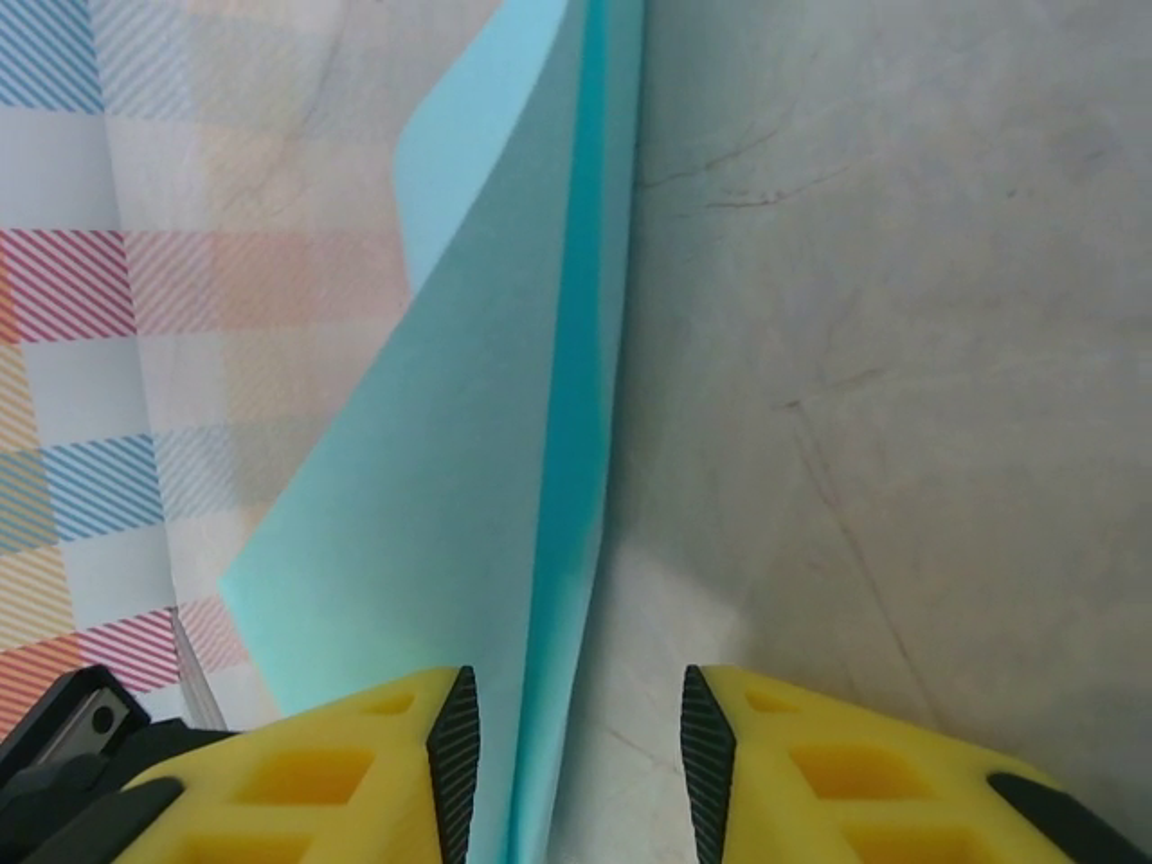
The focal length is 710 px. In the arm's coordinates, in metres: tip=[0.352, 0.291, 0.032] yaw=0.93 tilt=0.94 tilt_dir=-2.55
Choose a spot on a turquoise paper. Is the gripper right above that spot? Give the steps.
Turquoise paper: at (429, 539)
Spot straight below the gripper: (683, 654)
Offset right in the image ≈ -0.038 m
Offset up in the image ≈ 0.013 m
Image right, in the arm's axes = (cos(yaw), sin(yaw)) = (cos(0.93), sin(0.93)) = (0.598, 0.802)
Image up, in the arm's axes = (-sin(yaw), cos(yaw)) = (-0.802, 0.598)
Move = offset right * image right + offset up * image up = -0.038 * (0.598, 0.802) + 0.013 * (-0.802, 0.598) = (-0.033, -0.023) m
Goal = tip + move = (0.352, 0.291) + (-0.033, -0.023) = (0.319, 0.268) m
Distance to move = sqrt((-0.033)^2 + (-0.023)^2) = 0.040 m
Lined up (within 0.02 m)? 0.040 >= 0.02, so no
